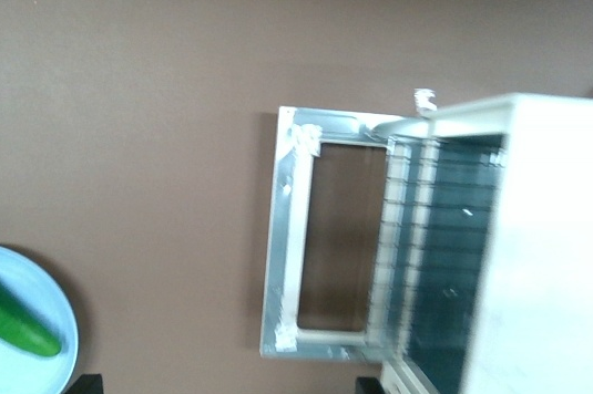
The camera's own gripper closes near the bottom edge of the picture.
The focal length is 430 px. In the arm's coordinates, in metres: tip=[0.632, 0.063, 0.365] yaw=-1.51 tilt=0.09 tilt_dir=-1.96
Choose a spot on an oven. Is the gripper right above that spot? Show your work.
Oven: at (548, 298)
Going straight down, the gripper lands at: (233, 224)
Error right in the picture ≈ 0.250 m
Error up in the picture ≈ -0.036 m
Picture right, in the arm's axes = (cos(yaw), sin(yaw)) = (cos(-1.51), sin(-1.51)) = (0.061, -0.998)
Picture up, in the arm's axes = (-sin(yaw), cos(yaw)) = (0.998, 0.061)
Move = error right × picture right + error up × picture up = 0.250 × (0.061, -0.998) + (-0.036) × (0.998, 0.061) = (-0.021, -0.252) m
Goal = tip + move = (0.632, 0.063) + (-0.021, -0.252) = (0.611, -0.189) m
Distance to move = √((-0.021)² + (-0.252)²) = 0.253 m
Lined up (within 0.02 m)? 0.253 ≥ 0.02, so no
